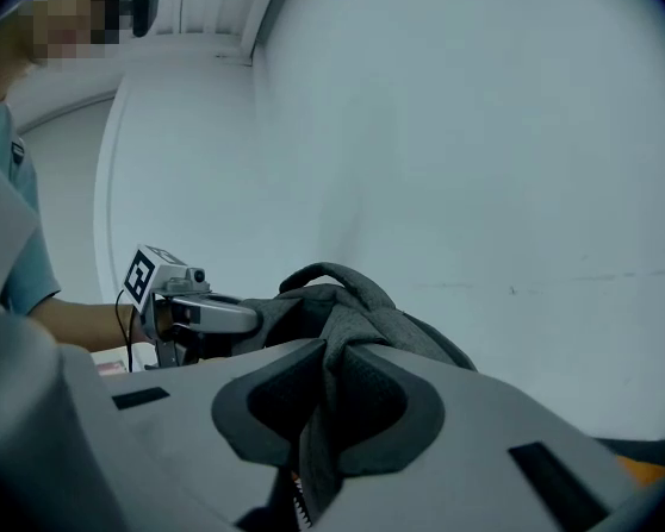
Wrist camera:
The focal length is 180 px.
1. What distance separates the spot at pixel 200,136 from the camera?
76.2 cm
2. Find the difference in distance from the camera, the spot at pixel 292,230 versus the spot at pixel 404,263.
44.5 cm
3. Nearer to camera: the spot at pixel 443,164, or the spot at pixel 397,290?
the spot at pixel 443,164
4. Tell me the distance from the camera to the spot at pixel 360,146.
40.7 cm
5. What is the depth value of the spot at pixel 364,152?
40.4 cm
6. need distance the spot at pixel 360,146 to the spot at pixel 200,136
102.1 cm
